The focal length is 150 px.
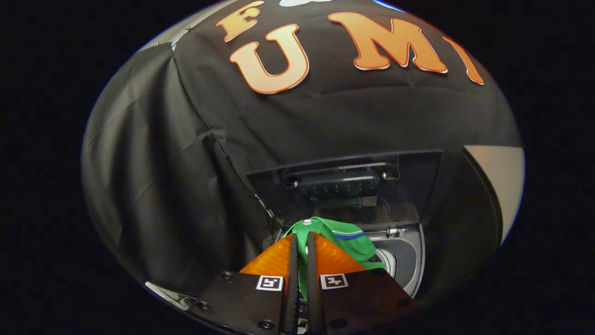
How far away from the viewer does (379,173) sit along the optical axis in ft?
0.75

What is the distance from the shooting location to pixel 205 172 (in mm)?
608

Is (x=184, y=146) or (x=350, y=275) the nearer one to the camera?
(x=350, y=275)

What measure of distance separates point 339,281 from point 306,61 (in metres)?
0.60

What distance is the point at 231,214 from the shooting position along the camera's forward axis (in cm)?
69.2

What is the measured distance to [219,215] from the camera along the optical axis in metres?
0.64

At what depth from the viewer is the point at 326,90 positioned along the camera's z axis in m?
0.47

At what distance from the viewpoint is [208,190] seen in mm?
613

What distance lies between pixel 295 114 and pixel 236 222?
0.66 metres

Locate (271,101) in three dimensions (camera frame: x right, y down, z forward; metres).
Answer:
(-0.108, -0.307, 0.566)

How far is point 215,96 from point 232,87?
101 mm

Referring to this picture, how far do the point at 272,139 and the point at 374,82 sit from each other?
0.51 m

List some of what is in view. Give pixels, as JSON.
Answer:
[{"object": "shirt", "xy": [342, 237]}]

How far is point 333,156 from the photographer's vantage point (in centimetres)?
63.9

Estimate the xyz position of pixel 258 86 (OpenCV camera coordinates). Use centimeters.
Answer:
(-16.2, -38.0, 52.8)

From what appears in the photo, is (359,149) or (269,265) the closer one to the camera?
(269,265)

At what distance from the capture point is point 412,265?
0.17 metres

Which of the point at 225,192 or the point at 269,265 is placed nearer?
the point at 269,265
